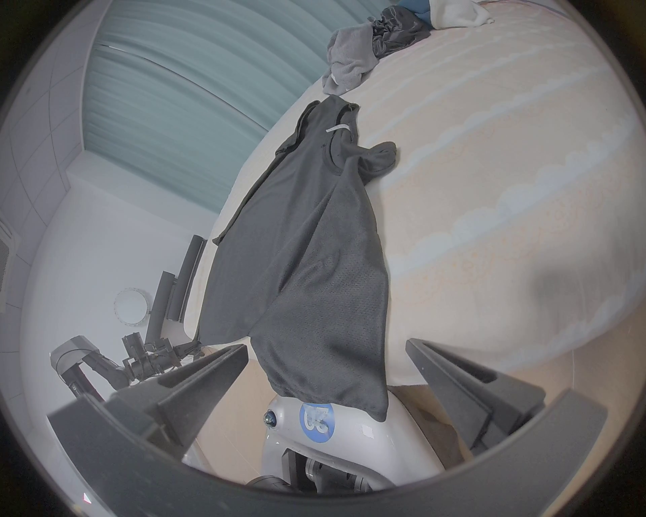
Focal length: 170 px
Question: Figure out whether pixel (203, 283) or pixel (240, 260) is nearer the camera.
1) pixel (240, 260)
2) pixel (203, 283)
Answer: 1

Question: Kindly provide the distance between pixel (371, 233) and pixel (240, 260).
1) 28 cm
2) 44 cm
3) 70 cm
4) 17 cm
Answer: 1

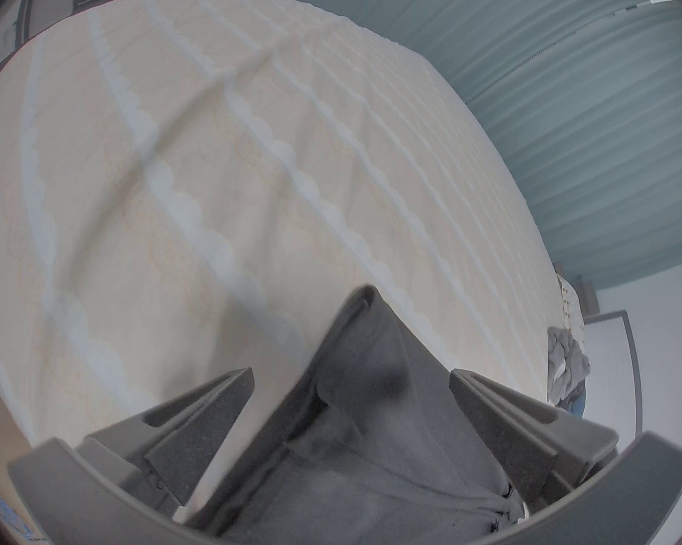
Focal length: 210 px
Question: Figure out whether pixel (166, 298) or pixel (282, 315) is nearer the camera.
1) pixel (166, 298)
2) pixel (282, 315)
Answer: 1

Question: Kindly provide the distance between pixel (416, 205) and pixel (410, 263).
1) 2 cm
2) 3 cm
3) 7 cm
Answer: 3

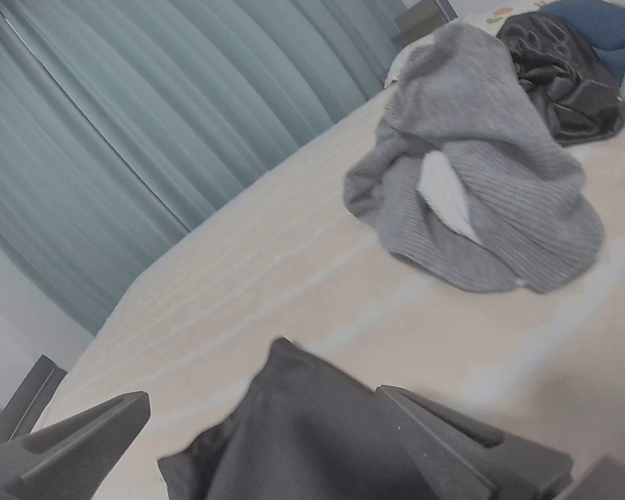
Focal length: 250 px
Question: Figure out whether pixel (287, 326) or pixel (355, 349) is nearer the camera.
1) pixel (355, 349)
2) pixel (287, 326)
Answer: 1

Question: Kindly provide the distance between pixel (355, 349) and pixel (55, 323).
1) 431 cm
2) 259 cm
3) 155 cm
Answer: 2

